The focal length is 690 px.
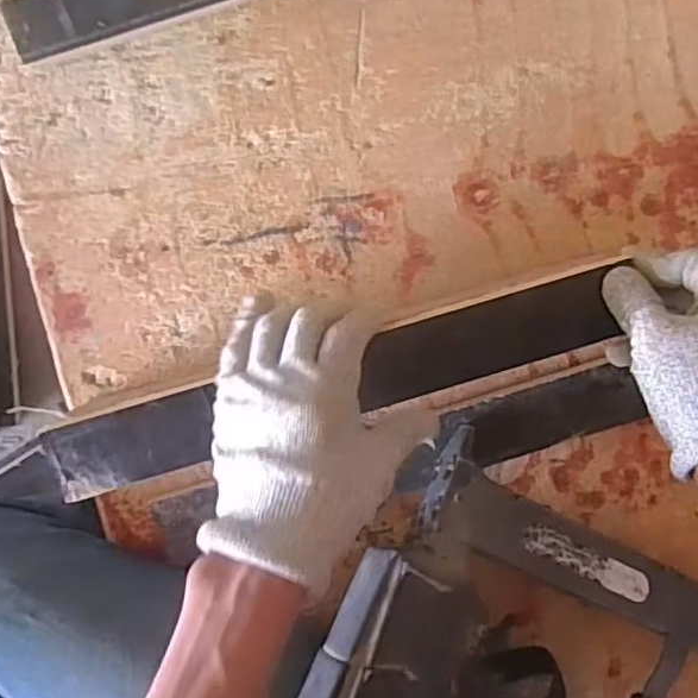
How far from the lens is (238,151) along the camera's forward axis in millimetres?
463

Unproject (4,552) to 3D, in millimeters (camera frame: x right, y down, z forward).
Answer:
(-228, 135, 496)

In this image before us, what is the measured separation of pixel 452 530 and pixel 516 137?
0.26 m

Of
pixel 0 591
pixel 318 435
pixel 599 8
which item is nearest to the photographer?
pixel 318 435

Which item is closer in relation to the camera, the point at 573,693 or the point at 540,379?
the point at 540,379

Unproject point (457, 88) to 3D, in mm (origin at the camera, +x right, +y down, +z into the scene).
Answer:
(74, -174, 446)

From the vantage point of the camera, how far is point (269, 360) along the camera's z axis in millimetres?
388

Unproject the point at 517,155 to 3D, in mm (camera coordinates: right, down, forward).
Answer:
(117, -133, 455)

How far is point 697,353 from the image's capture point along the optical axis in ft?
1.13

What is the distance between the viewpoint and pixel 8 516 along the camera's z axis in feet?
1.69

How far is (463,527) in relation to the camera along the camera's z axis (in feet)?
1.44

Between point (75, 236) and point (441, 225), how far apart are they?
24.7 centimetres

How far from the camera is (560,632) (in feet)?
1.71

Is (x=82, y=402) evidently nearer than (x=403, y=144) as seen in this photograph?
No

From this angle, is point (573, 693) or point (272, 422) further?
point (573, 693)

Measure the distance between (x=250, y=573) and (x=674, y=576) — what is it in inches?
12.43

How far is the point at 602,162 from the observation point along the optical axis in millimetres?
453

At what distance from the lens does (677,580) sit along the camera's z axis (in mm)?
482

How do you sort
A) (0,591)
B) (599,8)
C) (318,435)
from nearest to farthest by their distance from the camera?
(318,435), (599,8), (0,591)

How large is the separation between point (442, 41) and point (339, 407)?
0.25m

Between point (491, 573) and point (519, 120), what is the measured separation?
0.33 m

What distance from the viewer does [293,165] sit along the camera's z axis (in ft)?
1.52

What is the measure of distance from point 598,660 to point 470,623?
17.3cm
